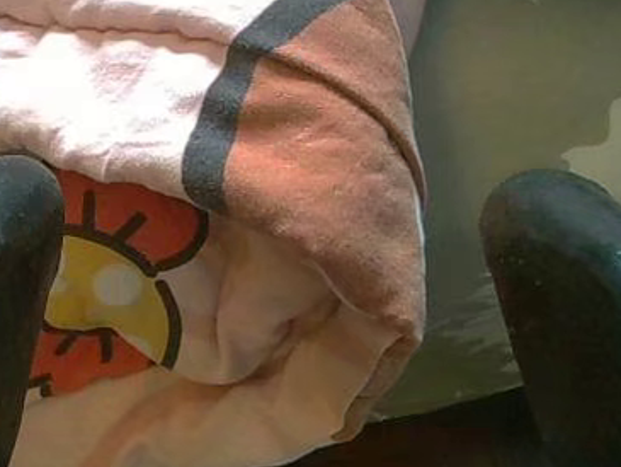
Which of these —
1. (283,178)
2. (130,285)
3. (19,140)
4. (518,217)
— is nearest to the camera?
(518,217)

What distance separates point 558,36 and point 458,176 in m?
0.053

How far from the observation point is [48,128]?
0.177m

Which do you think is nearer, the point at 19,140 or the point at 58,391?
the point at 19,140

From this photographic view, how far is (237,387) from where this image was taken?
22.8 cm

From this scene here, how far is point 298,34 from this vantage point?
0.165 m

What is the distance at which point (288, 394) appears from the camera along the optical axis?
8.62 inches

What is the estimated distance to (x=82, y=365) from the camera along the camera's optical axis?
23.9 cm

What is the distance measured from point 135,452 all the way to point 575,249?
19.5cm

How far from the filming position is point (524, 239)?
3.62 inches

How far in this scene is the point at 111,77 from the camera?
0.575ft

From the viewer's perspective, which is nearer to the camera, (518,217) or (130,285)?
(518,217)

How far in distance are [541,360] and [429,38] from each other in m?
0.150

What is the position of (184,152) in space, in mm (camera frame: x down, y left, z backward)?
(-19, 30, -158)

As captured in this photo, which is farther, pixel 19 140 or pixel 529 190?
pixel 19 140

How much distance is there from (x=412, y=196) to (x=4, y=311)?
0.120 meters

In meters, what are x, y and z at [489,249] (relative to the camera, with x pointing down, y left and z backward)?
(0.002, -0.026, -0.104)

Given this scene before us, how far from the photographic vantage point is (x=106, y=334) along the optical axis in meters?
0.238

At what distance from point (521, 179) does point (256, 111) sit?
0.077 metres

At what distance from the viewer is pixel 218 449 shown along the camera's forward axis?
23.1 centimetres

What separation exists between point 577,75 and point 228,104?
0.394 ft

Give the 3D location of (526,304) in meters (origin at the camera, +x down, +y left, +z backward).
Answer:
(0.009, -0.028, -0.094)

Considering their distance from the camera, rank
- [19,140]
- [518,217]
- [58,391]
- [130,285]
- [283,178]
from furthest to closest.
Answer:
[58,391], [130,285], [19,140], [283,178], [518,217]
